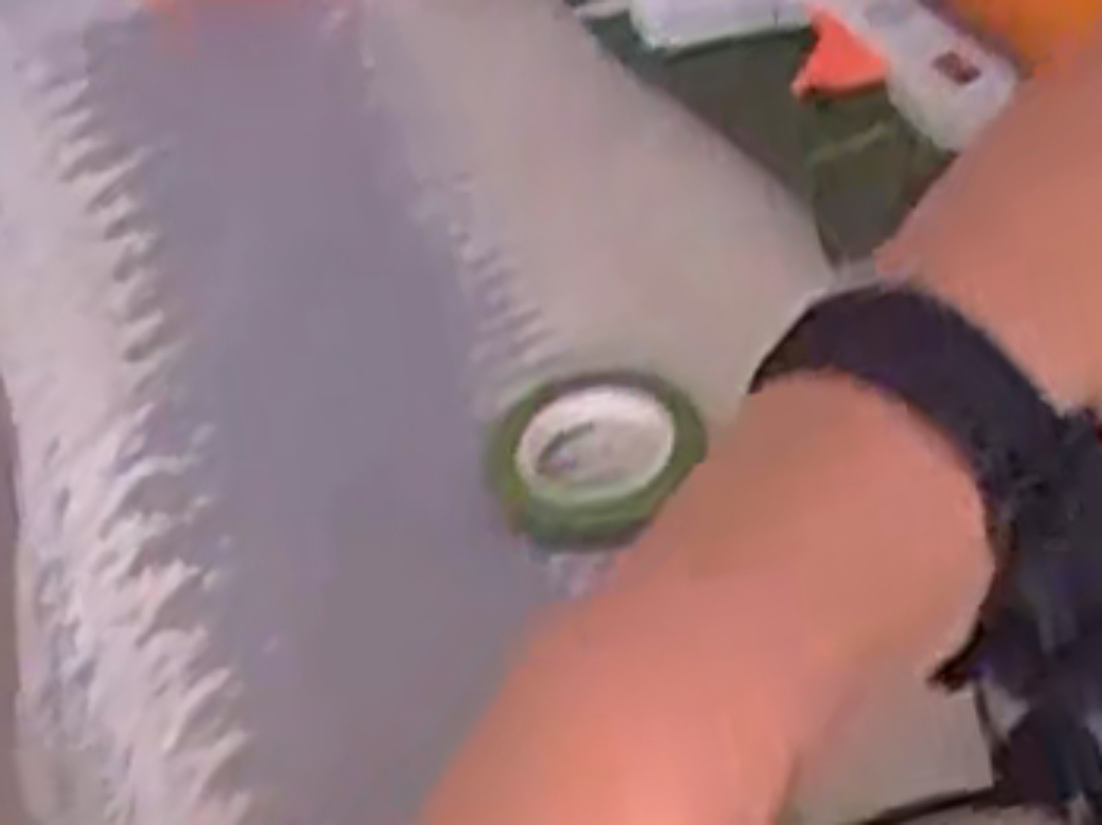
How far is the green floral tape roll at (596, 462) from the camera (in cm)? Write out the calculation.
Edge pixels: (484, 458), (703, 458)
Actual span ≈ 6.9 cm
Span in the image = 703 - 484 = 219 px
Focal length ≈ 2100 px
Distance = focal length × actual span / span in the image = 2100 × 6.9 / 219 = 66.2 cm
